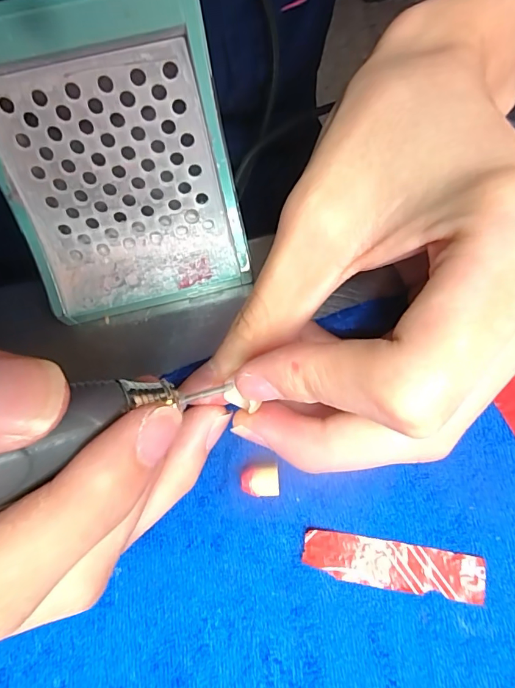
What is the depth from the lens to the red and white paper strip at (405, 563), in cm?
14.1
